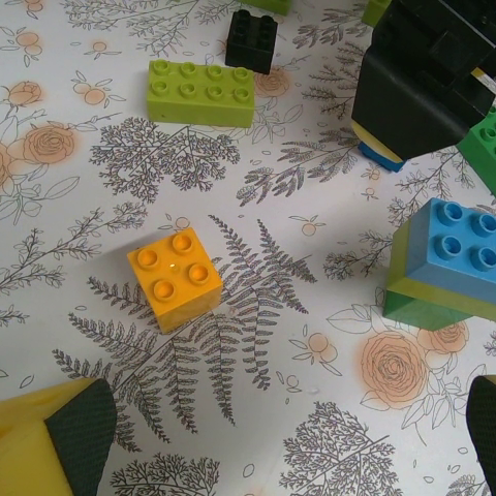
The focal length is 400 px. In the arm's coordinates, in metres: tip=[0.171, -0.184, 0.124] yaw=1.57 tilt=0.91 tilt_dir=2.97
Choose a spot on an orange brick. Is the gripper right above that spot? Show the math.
Orange brick: pixel (177, 274)
Spot straight below the gripper: (240, 418)
Offset right in the image ~ -0.033 m
Offset up in the image ~ 0.057 m
Image right, in the arm's axes = (cos(yaw), sin(yaw)) = (cos(1.57), sin(1.57)) = (0.001, 1.000)
Image up, in the arm's axes = (-sin(yaw), cos(yaw)) = (-1.000, 0.001)
Move = offset right * image right + offset up * image up = -0.033 * (0.001, 1.000) + 0.057 * (-1.000, 0.001) = (-0.057, -0.033) m
Goal = tip + move = (0.171, -0.184) + (-0.057, -0.033) = (0.114, -0.217) m
Length of the move = sqrt((-0.057)**2 + (-0.033)**2) = 0.066 m
Lined up (within 0.02 m)? 0.066 >= 0.02, so no
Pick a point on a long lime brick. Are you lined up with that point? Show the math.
Long lime brick: pixel (401, 284)
Spot straight below the gripper: (240, 418)
Offset right in the image ~ 0.065 m
Offset up in the image ~ 0.053 m
Image right, in the arm's axes = (cos(yaw), sin(yaw)) = (cos(1.57), sin(1.57)) = (0.001, 1.000)
Image up, in the arm's axes = (-sin(yaw), cos(yaw)) = (-1.000, 0.001)
Move = offset right * image right + offset up * image up = 0.065 * (0.001, 1.000) + 0.053 * (-1.000, 0.001) = (-0.053, 0.065) m
Goal = tip + move = (0.171, -0.184) + (-0.053, 0.065) = (0.118, -0.119) m
Length of the move = sqrt((-0.053)**2 + 0.065**2) = 0.084 m
Lined up (within 0.02 m)? 0.084 >= 0.02, so no
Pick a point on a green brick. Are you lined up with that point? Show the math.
Green brick: pixel (188, 93)
Spot straight below the gripper: (240, 418)
Offset right in the image ~ -0.039 m
Offset up in the image ~ 0.176 m
Image right, in the arm's axes = (cos(yaw), sin(yaw)) = (cos(1.57), sin(1.57)) = (0.001, 1.000)
Image up, in the arm's axes = (-sin(yaw), cos(yaw)) = (-1.000, 0.001)
Move = offset right * image right + offset up * image up = -0.039 * (0.001, 1.000) + 0.176 * (-1.000, 0.001) = (-0.176, -0.039) m
Goal = tip + move = (0.171, -0.184) + (-0.176, -0.039) = (-0.005, -0.223) m
Length of the move = sqrt((-0.176)**2 + (-0.039)**2) = 0.180 m
Lined up (within 0.02 m)? 0.180 >= 0.02, so no
